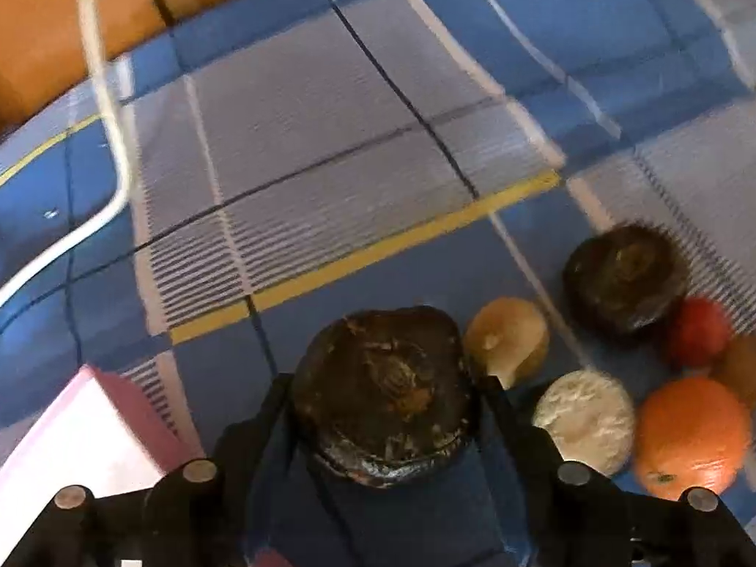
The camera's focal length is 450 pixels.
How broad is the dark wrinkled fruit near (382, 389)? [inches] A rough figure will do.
2
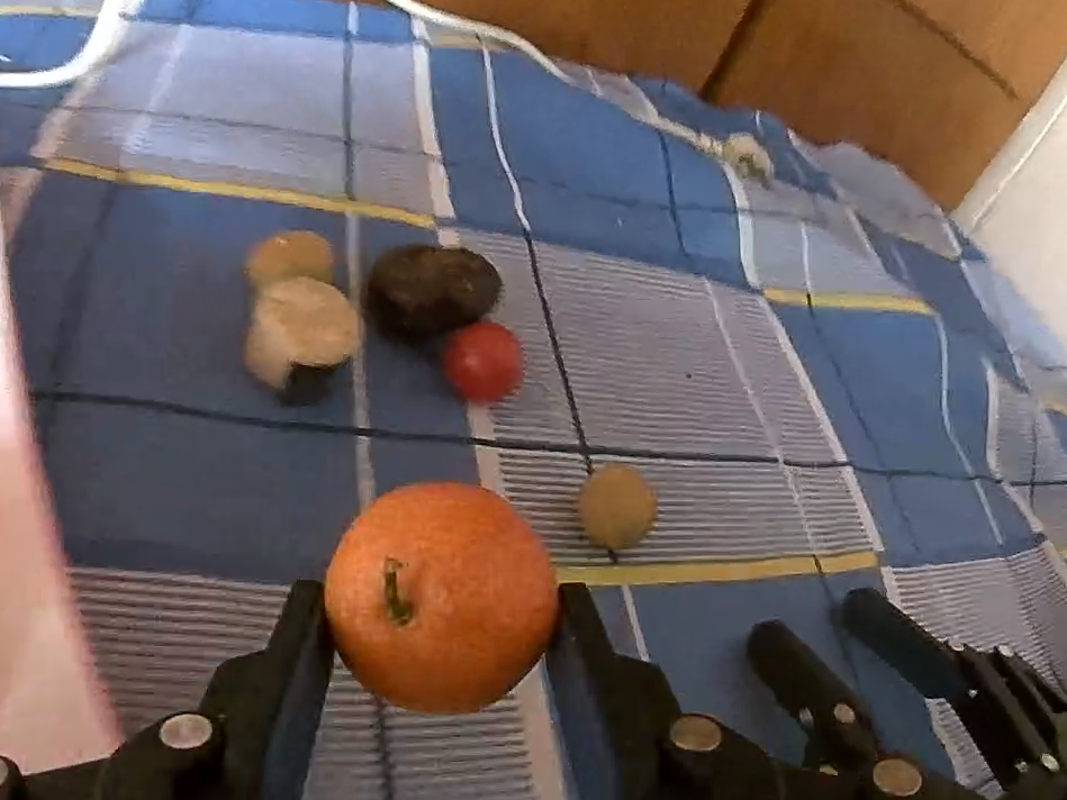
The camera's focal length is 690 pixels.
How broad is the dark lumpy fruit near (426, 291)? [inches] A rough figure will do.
2
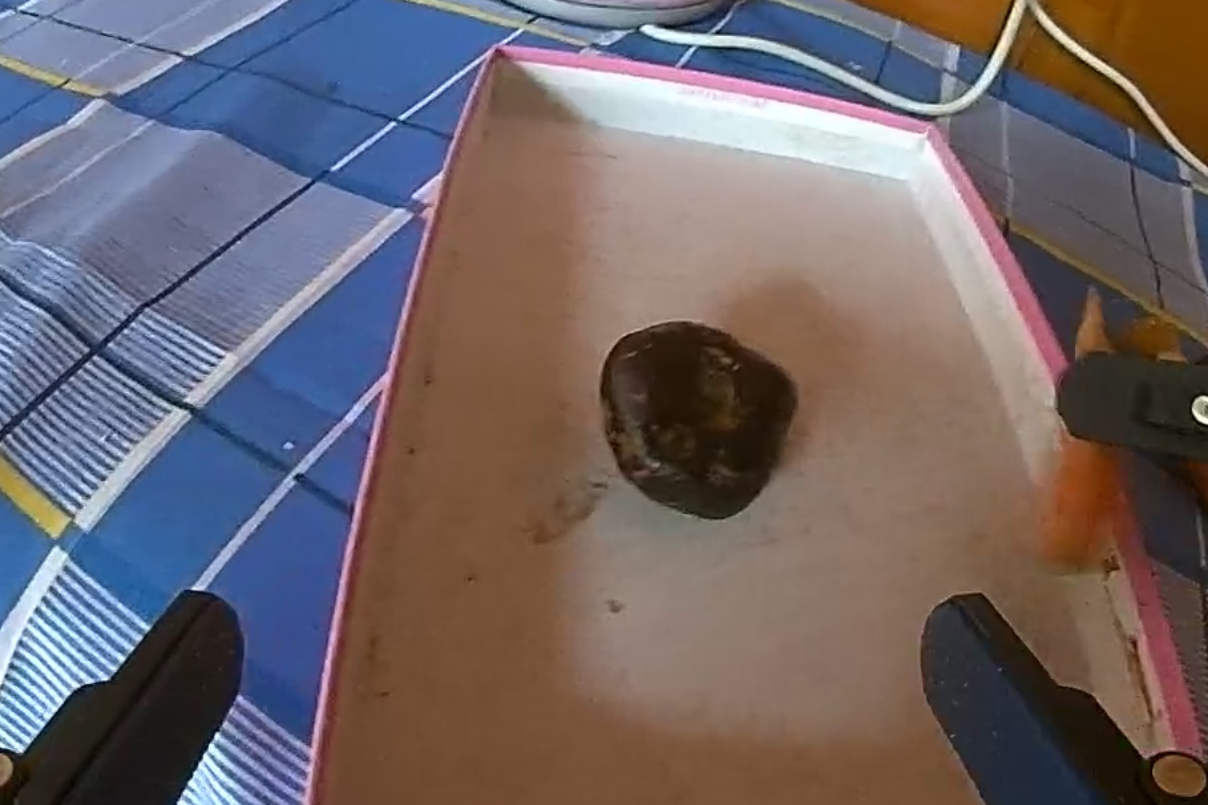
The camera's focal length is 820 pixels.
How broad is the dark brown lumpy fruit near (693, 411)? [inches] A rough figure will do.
2
